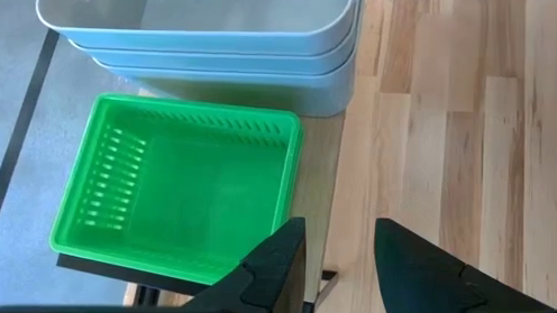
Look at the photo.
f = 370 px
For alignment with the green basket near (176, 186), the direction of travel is left.
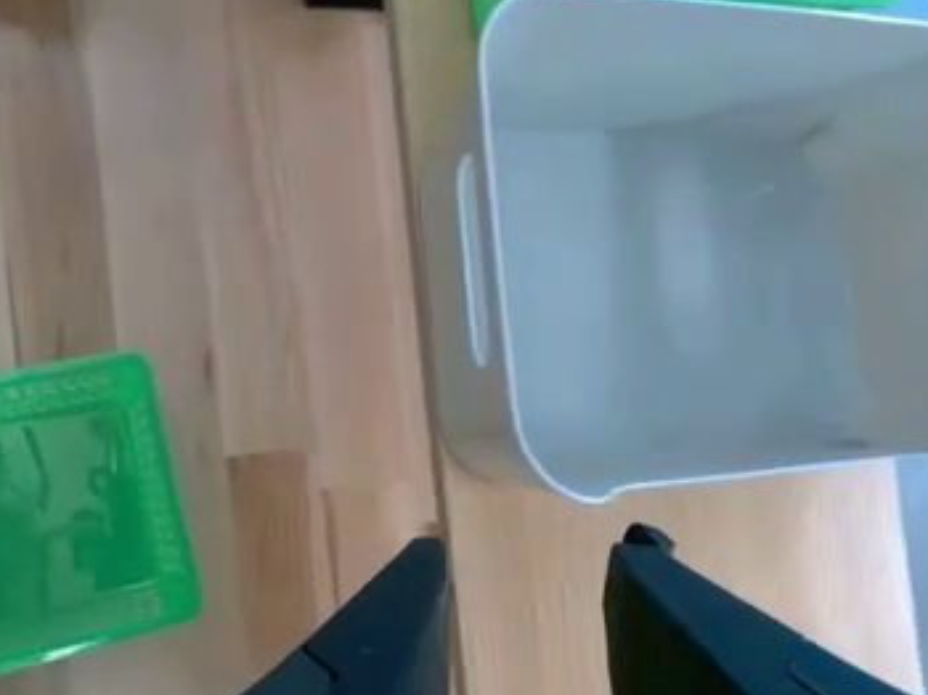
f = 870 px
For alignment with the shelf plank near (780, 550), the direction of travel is right.
